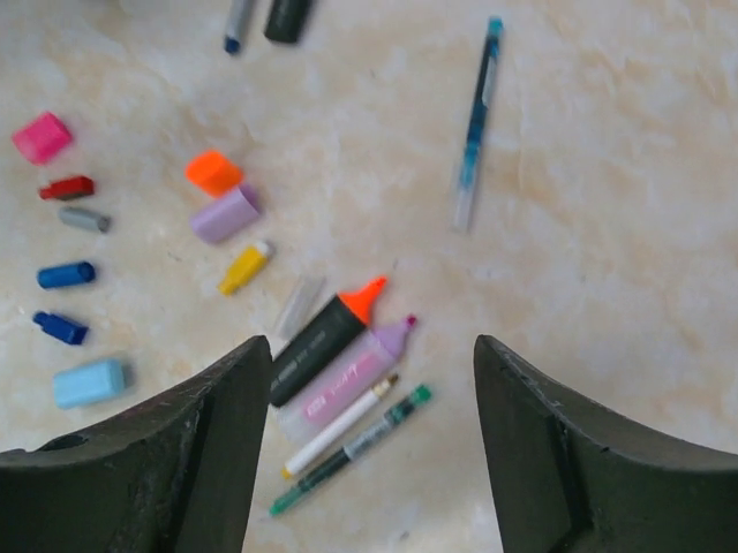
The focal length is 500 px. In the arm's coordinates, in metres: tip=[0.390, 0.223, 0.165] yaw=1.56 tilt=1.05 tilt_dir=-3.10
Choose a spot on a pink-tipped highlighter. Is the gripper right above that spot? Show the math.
Pink-tipped highlighter: at (360, 365)
Spot straight below the gripper: (400, 360)
Error right in the picture: about -0.023 m
Error up in the picture: about -0.003 m
Picture right, in the arm's axes = (cos(yaw), sin(yaw)) = (cos(1.56), sin(1.56)) = (0.011, 1.000)
Picture up, in the arm's axes = (-sin(yaw), cos(yaw)) = (-1.000, 0.011)
Move = error right * picture right + error up * picture up = -0.023 * (0.011, 1.000) + (-0.003) * (-1.000, 0.011) = (0.003, -0.023) m
New position = tip + move = (0.390, 0.223) + (0.003, -0.023) = (0.393, 0.200) m
Distance to move = sqrt(0.003^2 + (-0.023)^2) = 0.023 m
Lined up (within 0.02 m)? 0.023 >= 0.02, so no
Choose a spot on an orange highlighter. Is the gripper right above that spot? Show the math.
Orange highlighter: at (340, 322)
Spot straight below the gripper: (400, 360)
Error right in the picture: about -0.034 m
Error up in the picture: about 0.023 m
Picture right, in the arm's axes = (cos(yaw), sin(yaw)) = (cos(1.56), sin(1.56)) = (0.011, 1.000)
Picture up, in the arm's axes = (-sin(yaw), cos(yaw)) = (-1.000, 0.011)
Move = error right * picture right + error up * picture up = -0.034 * (0.011, 1.000) + 0.023 * (-1.000, 0.011) = (-0.023, -0.034) m
New position = tip + move = (0.390, 0.223) + (-0.023, -0.034) = (0.367, 0.189) m
Distance to move = sqrt((-0.023)^2 + (-0.034)^2) = 0.041 m
Lined up (within 0.02 m)? 0.041 >= 0.02, so no
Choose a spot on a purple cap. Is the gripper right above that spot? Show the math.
Purple cap: at (232, 212)
Spot straight below the gripper: (400, 360)
Error right in the picture: about -0.103 m
Error up in the picture: about 0.090 m
Picture right, in the arm's axes = (cos(yaw), sin(yaw)) = (cos(1.56), sin(1.56)) = (0.011, 1.000)
Picture up, in the arm's axes = (-sin(yaw), cos(yaw)) = (-1.000, 0.011)
Move = error right * picture right + error up * picture up = -0.103 * (0.011, 1.000) + 0.090 * (-1.000, 0.011) = (-0.091, -0.102) m
New position = tip + move = (0.390, 0.223) + (-0.091, -0.102) = (0.299, 0.121) m
Distance to move = sqrt((-0.091)^2 + (-0.102)^2) = 0.137 m
Lined up (within 0.02 m)? 0.137 >= 0.02, so no
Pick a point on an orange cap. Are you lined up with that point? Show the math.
Orange cap: at (215, 173)
Spot straight below the gripper: (400, 360)
Error right in the picture: about -0.111 m
Error up in the picture: about 0.112 m
Picture right, in the arm's axes = (cos(yaw), sin(yaw)) = (cos(1.56), sin(1.56)) = (0.011, 1.000)
Picture up, in the arm's axes = (-sin(yaw), cos(yaw)) = (-1.000, 0.011)
Move = error right * picture right + error up * picture up = -0.111 * (0.011, 1.000) + 0.112 * (-1.000, 0.011) = (-0.113, -0.110) m
New position = tip + move = (0.390, 0.223) + (-0.113, -0.110) = (0.277, 0.113) m
Distance to move = sqrt((-0.113)^2 + (-0.110)^2) = 0.158 m
Lined up (within 0.02 m)? 0.158 >= 0.02, so no
